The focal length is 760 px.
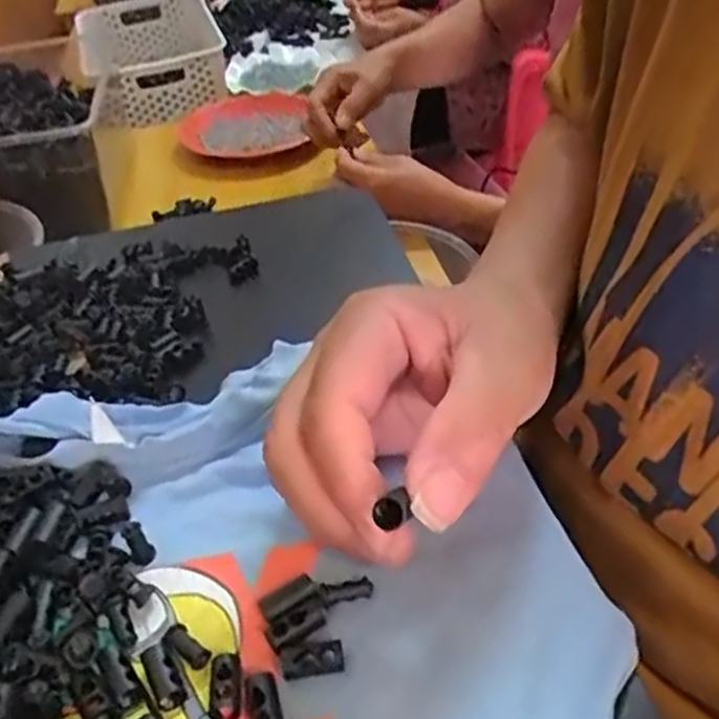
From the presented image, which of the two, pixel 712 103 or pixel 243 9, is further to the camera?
pixel 243 9

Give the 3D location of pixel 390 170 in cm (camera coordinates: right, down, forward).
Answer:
(3.2, -19.6, 78.6)

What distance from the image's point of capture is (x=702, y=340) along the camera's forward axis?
22.9 centimetres

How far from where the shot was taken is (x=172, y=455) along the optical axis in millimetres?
291

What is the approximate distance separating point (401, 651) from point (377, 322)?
9.8 centimetres

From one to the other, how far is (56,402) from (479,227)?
1.809ft

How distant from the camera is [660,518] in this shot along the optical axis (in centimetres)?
23.1

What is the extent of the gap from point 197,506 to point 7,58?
3.330ft

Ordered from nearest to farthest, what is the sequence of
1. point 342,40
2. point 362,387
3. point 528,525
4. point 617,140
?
point 362,387
point 528,525
point 617,140
point 342,40

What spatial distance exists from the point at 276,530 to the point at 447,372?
86 mm

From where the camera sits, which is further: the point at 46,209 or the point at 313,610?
the point at 46,209

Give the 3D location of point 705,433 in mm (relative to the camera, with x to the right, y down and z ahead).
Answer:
(103, 22, 226)

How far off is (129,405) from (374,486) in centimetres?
14.2

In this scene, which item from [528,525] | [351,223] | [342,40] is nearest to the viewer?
[528,525]

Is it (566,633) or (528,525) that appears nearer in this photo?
(566,633)

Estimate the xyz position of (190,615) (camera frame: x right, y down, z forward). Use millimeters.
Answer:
(-55, 83, 245)

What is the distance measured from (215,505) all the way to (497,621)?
0.358 ft

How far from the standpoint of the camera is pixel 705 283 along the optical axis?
0.744 ft

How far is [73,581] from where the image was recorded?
0.834 feet

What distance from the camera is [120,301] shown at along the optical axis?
14.71 inches

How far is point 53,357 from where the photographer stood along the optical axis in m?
0.349

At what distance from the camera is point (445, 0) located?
1.383 metres

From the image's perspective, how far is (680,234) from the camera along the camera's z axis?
9.11 inches
